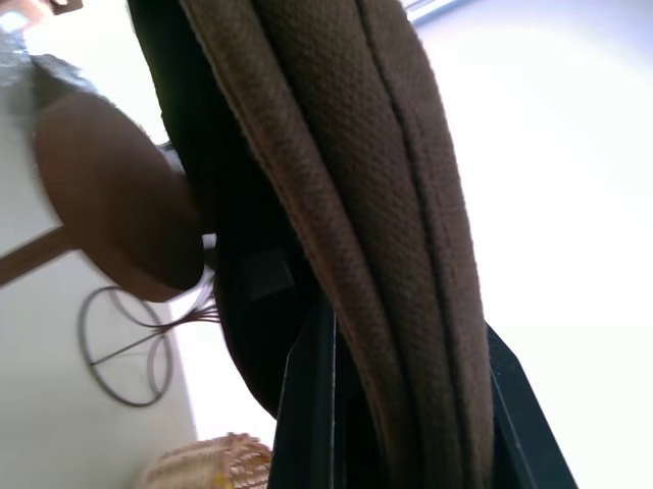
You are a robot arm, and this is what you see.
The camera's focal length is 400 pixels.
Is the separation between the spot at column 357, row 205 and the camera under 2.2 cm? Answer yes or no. No.
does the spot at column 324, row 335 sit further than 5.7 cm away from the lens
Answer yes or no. Yes.
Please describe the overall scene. A large piece of brown, stitched fabric with a black side fills the middle of the view, close to the dark fingers of a gripper. Behind it are a blurry brown rounded object, a thin looped item and part of something woven on a pale surface. The background on the right is plain and very bright.
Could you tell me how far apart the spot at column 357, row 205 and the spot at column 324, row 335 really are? Roughly 2.8 cm.
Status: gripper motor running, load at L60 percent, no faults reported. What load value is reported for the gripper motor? L60 percent
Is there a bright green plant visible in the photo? No, there is not.
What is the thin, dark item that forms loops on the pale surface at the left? It appears to be a coiled cable or cord.
